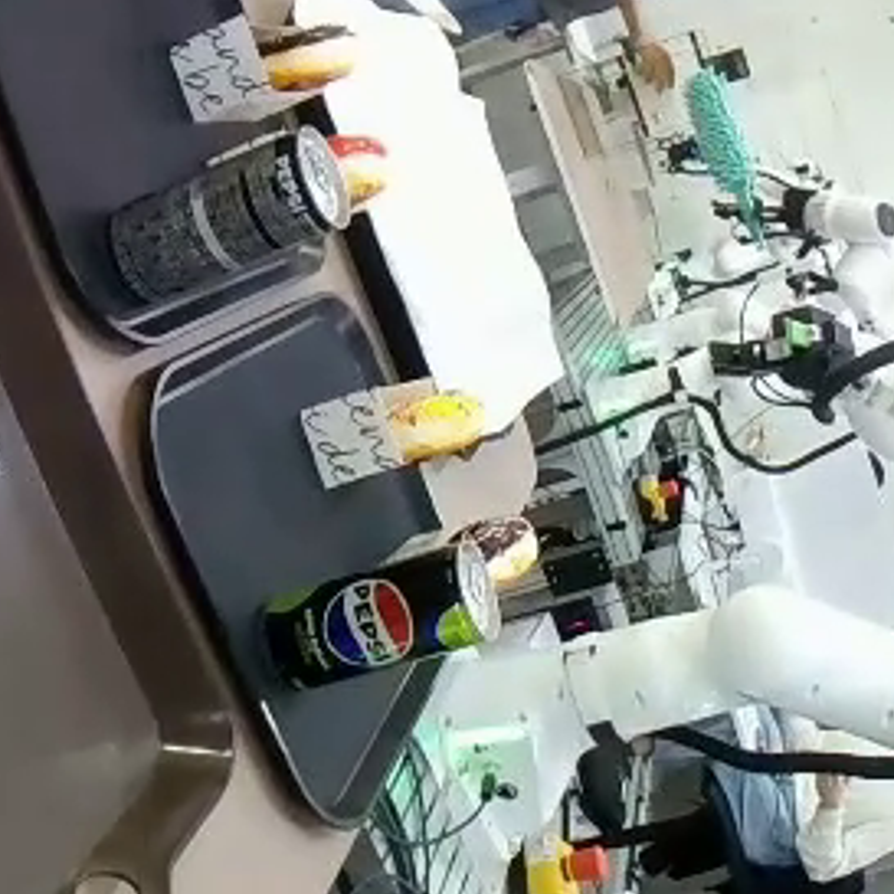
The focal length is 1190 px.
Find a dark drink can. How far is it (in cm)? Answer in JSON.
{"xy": [424, 607], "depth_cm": 58.8}
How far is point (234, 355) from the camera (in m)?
0.649
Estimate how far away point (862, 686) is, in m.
1.073
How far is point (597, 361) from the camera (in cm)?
271.7
